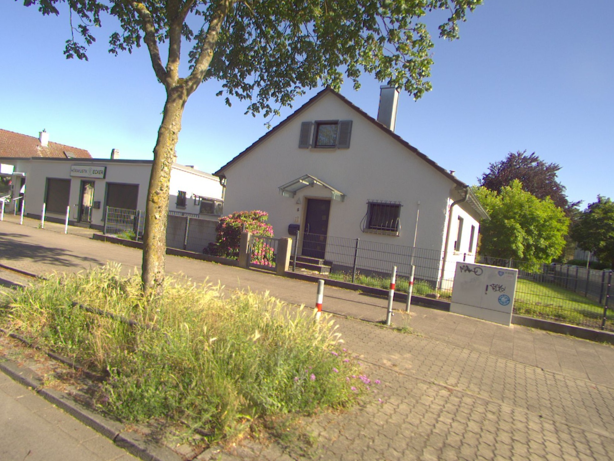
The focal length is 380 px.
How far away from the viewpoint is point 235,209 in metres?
15.0

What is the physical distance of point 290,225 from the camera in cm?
1373

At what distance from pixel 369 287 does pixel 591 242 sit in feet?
170

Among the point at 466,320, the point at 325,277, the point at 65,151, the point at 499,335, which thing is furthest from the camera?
the point at 65,151

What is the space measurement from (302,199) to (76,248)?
7.53 metres

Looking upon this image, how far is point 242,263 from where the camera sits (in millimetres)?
11002

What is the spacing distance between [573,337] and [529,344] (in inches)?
59.8

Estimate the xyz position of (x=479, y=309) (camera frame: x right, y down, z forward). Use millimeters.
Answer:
(3463, 1527, 7648)

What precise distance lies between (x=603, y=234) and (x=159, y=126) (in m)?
57.4

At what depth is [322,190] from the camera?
43.0 feet

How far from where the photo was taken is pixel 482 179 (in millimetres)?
44604

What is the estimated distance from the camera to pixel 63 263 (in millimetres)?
8828

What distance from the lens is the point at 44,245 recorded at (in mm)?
11947

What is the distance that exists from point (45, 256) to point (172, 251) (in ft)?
11.9

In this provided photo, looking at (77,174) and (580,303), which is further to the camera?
(77,174)

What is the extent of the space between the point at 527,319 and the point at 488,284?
999 mm

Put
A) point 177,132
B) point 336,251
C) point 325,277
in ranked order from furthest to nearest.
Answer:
point 336,251 → point 325,277 → point 177,132

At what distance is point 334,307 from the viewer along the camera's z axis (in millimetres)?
7235

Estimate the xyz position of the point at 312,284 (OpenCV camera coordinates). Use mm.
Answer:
(139, 1325, 9637)

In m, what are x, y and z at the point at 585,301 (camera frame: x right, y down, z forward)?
(10.53, 2.58, 14.47)

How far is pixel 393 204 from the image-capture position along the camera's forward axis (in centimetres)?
1193

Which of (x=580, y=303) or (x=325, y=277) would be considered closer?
(x=325, y=277)
